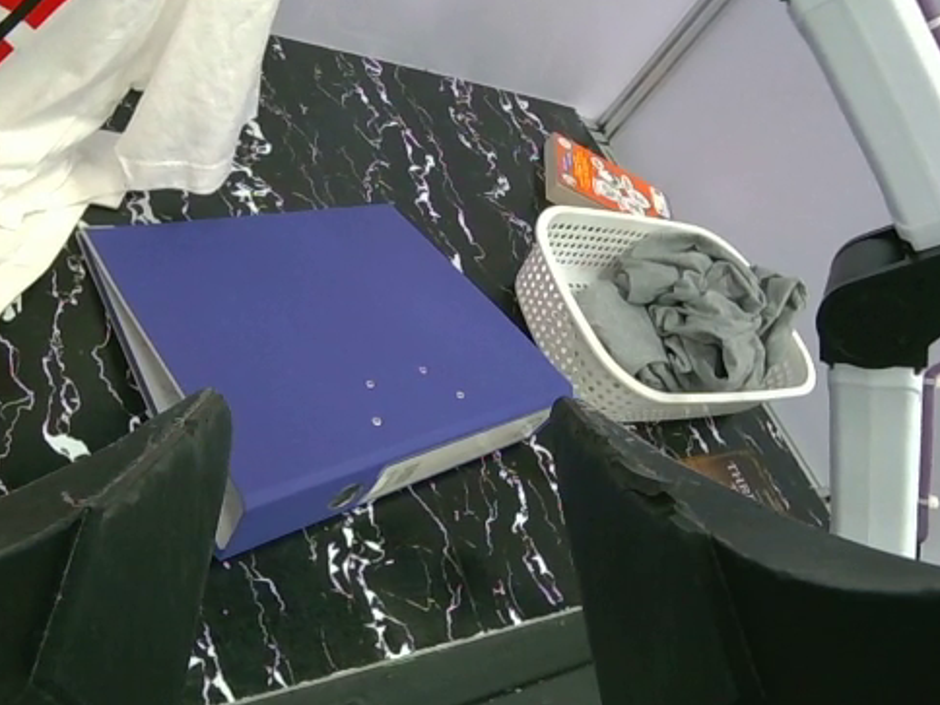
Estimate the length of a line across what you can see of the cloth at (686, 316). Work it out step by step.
Real size ≈ 22.3 cm
Edge pixels: (602, 278), (779, 359)
Apparent size = √((779 - 602)² + (359 - 278)²) = 195 px
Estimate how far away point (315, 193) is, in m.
0.76
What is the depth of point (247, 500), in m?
0.44
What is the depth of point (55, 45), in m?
0.47
